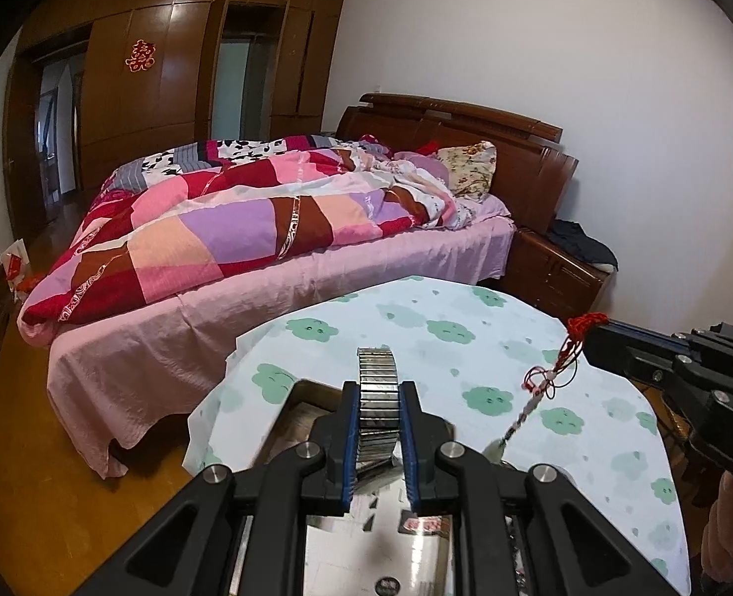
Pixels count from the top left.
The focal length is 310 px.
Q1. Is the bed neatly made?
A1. No, the quilt is rumpled.

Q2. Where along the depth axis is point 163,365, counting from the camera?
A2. 578 mm

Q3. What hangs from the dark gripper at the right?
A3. A beaded strand with a red cord hangs from it.

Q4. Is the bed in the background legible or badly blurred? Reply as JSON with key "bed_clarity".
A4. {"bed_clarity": "legible"}

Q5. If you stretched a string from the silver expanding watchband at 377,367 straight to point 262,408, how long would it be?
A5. 191 mm

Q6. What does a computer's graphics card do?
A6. It processes and renders images for display on a screen.

